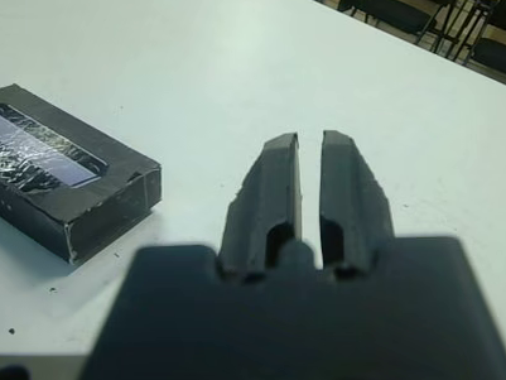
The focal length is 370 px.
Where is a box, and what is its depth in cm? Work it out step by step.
Location: (61, 179)
Edge pixels: (1, 215), (64, 111)
Apparent span = sqrt((64 - 1)^2 + (215 - 111)^2) = 122 px
Real span: about 6.3 cm
Distance from the camera = focal length * real span / apparent span = 370 * 6.3 / 122 = 19.1 cm
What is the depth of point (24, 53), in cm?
29.0
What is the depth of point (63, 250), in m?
0.16
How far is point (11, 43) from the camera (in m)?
0.30
